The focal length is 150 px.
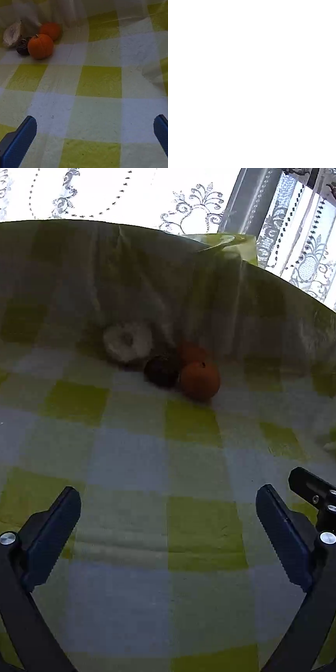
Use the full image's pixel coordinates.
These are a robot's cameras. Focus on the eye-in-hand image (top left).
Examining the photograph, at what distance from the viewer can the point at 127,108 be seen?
0.524 ft

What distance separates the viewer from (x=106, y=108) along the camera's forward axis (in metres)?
0.16

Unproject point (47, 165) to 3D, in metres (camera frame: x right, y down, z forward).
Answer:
(-0.037, 0.081, 0.125)

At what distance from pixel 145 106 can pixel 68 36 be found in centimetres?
19.6

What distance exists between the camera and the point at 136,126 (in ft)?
0.47

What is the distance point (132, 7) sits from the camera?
21.7 cm

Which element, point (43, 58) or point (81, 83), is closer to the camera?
point (81, 83)

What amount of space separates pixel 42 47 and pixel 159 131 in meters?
0.20

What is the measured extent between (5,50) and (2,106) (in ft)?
0.52

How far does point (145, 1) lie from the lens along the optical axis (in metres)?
0.20

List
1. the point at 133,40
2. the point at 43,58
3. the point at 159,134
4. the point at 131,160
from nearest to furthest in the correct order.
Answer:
the point at 159,134 < the point at 131,160 < the point at 133,40 < the point at 43,58

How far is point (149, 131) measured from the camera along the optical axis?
137 mm

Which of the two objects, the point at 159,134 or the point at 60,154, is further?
the point at 60,154

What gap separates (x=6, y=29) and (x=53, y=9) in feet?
0.40

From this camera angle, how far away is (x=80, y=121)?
156mm

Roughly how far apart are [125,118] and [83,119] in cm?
4.5

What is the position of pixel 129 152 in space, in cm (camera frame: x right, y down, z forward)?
(4.2, 6.7, 12.5)

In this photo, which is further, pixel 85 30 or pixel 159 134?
pixel 85 30

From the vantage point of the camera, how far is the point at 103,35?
0.799 ft

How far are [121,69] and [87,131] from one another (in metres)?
0.10

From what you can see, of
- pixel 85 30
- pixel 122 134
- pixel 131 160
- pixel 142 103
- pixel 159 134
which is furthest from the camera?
pixel 85 30

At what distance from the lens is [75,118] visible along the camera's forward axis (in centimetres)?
16.0

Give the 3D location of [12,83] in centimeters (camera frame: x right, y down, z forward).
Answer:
(-11.1, 0.1, 20.8)
